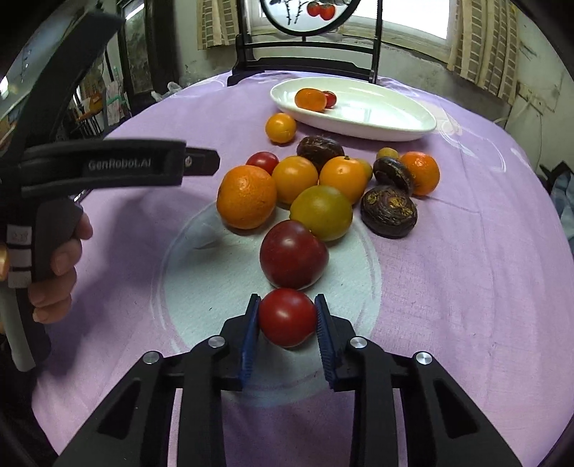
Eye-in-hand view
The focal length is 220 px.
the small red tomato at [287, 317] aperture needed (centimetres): 2.9
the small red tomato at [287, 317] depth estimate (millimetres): 99
